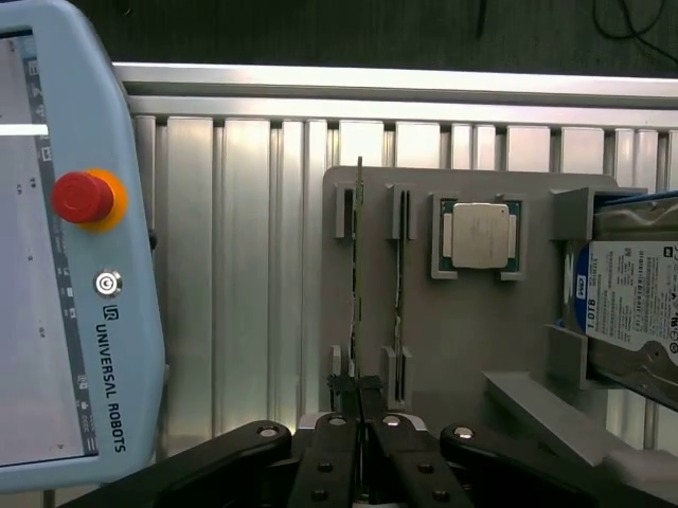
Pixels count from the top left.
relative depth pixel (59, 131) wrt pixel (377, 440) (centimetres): 14.6
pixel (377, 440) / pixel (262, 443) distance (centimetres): 2.7
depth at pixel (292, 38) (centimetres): 113.3
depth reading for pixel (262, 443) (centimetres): 9.5
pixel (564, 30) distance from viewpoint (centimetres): 116.8
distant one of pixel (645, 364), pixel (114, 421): pixel (114, 421)
